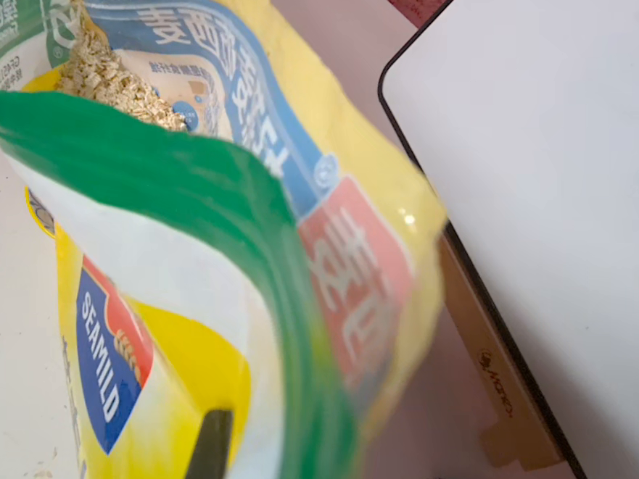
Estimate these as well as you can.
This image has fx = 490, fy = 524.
The z-distance from the camera to point (x=334, y=3) is 62 cm.
From the viewpoint of this photo, point (x=481, y=306) is 36 cm away.
In this image, the depth of point (x=585, y=339) is roughly 32 cm.
The depth of point (x=558, y=332) is 33 cm.
The distance between the lens and point (x=619, y=151) is 32 cm.
